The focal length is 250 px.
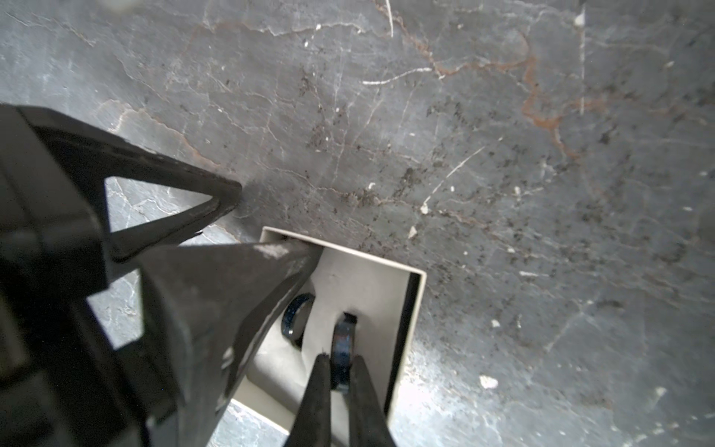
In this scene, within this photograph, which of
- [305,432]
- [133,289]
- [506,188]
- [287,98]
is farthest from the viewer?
[133,289]

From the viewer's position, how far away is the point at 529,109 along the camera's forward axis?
10.9 centimetres

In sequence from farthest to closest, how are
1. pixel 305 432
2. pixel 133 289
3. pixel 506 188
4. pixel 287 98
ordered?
1. pixel 133 289
2. pixel 287 98
3. pixel 506 188
4. pixel 305 432

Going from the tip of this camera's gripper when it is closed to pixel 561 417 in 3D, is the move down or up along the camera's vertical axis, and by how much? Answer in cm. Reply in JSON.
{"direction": "down", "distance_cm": 3.1}

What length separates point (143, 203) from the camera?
0.533 feet

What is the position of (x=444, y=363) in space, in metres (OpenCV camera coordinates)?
(0.050, 0.064, 0.124)

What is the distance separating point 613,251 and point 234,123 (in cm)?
19.1

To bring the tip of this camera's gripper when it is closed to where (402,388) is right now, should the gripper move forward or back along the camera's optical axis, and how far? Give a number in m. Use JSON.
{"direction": "forward", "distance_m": 0.034}

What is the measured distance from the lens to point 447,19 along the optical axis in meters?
0.11

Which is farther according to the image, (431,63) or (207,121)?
(207,121)

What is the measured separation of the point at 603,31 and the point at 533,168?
0.06 metres

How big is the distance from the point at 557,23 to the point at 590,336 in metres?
0.12

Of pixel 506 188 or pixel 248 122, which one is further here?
pixel 248 122

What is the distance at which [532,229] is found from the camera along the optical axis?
4.39 inches

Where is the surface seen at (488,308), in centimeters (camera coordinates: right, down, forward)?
(6.8, 3.7, 11.8)

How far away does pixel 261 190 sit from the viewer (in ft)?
0.46

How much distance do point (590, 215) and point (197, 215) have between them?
0.583ft

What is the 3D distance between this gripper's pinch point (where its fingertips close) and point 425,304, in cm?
5.1

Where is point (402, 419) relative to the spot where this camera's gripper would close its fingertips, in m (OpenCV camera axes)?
(0.030, 0.044, 0.035)

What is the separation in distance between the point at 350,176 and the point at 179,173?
0.08 metres

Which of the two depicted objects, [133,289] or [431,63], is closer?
[431,63]

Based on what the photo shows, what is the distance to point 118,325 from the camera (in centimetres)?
17.4

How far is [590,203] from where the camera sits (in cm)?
10.6

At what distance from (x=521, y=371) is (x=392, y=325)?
0.06 m

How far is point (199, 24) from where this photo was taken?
145mm

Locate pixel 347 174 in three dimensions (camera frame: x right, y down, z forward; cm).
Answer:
(0.1, -2.4, 13.0)

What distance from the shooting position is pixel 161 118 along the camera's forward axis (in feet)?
0.51
